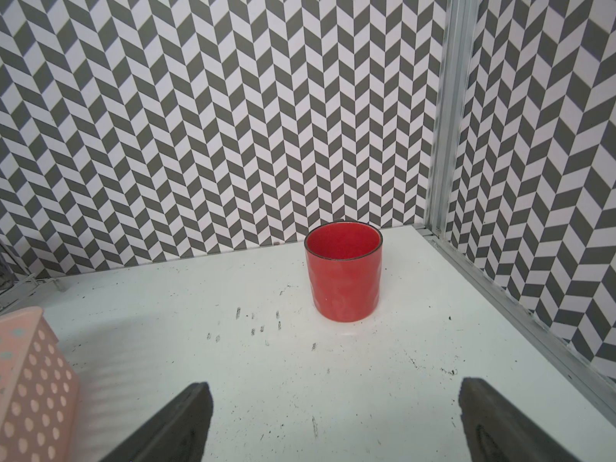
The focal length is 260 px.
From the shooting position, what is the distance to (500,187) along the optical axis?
0.362 metres

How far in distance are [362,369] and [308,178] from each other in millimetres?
296

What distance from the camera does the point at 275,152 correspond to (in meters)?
0.426

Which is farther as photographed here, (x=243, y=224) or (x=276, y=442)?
(x=243, y=224)

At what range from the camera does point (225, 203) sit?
44.9 centimetres

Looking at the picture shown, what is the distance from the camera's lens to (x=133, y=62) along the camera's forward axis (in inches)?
13.96

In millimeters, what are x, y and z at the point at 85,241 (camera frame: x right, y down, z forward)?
(-383, 18, 451)

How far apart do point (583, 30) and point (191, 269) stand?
55.2 cm

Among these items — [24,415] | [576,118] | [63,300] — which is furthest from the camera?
[63,300]

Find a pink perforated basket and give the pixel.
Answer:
(2, 384)

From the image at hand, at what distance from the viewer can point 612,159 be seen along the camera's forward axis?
23.2 centimetres

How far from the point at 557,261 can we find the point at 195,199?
50.9 centimetres

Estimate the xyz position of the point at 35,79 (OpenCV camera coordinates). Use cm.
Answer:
(-35.4, -18.3, 35.1)

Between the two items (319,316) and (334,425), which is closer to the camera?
(334,425)

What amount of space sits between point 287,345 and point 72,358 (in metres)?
0.245

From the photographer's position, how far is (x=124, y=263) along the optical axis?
0.473 m

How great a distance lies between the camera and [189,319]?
33.3 cm

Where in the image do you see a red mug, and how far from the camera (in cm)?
[345, 272], 26.2 cm

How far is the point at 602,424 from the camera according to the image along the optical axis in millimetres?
189
